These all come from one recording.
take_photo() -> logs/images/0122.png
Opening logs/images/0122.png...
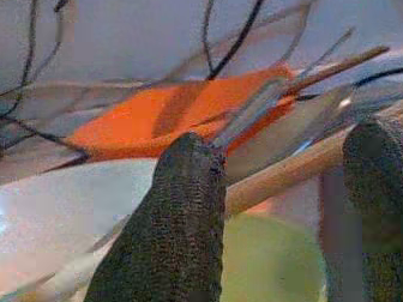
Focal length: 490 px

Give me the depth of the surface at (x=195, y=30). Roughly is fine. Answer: The depth is 21 inches.
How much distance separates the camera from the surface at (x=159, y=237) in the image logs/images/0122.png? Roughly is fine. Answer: 3 inches from the camera.
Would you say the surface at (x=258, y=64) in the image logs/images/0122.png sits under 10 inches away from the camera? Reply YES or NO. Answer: NO
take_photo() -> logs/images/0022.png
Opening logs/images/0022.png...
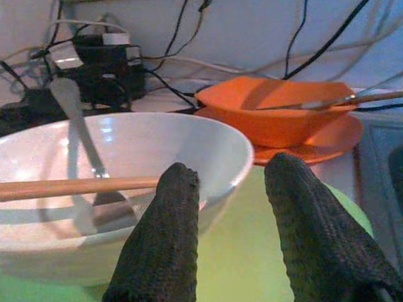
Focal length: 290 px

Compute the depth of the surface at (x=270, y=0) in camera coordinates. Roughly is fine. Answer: The depth is 18 inches.
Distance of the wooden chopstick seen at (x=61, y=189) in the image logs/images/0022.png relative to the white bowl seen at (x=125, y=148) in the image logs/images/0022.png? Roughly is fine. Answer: Close to 3 inches.
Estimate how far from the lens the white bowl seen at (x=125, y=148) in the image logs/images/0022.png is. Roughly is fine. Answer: Somewhere near 9 inches.
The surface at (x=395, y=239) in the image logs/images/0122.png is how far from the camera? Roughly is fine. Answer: About 3 inches.
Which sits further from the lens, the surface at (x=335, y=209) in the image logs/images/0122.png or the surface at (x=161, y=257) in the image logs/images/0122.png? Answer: Farther: the surface at (x=335, y=209) in the image logs/images/0122.png
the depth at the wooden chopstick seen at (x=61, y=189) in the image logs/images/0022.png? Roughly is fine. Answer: About 6 inches from the camera.
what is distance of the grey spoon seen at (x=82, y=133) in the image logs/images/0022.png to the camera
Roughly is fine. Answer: It's about 8 inches away.
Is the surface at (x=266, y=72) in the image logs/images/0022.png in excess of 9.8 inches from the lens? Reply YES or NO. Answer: YES
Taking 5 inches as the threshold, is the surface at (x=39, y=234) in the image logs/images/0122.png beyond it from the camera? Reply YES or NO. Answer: YES
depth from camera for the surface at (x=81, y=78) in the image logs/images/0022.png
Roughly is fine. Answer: Looks like 21 inches.
